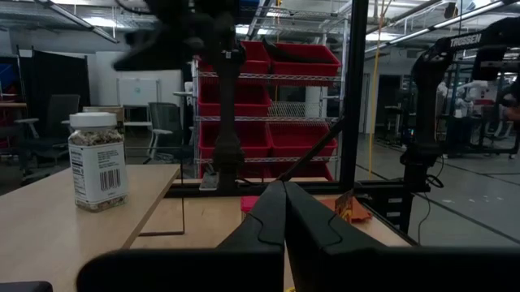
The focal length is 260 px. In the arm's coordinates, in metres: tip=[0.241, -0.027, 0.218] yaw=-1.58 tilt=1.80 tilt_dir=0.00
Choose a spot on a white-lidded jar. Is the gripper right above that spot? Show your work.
White-lidded jar: at (96, 147)
Spot straight below the gripper: below the image
Gap right in the image ≈ -0.189 m
Gap up in the image ≈ 0.170 m
Image right, in the arm's axes = (cos(yaw), sin(yaw)) = (cos(-1.58), sin(-1.58)) = (-0.009, -1.000)
Image up, in the arm's axes = (-sin(yaw), cos(yaw)) = (1.000, -0.009)
Move = gap right × image right + gap up × image up = -0.189 × (-0.009, -1.000) + 0.170 × (1.000, -0.009) = (0.172, 0.187) m
New position = tip + move = (0.241, -0.027) + (0.172, 0.187) = (0.413, 0.160) m
Distance to move = √(0.172² + 0.187²) = 0.254 m
Lined up (within 0.02 m)? 0.254 ≥ 0.02, so no
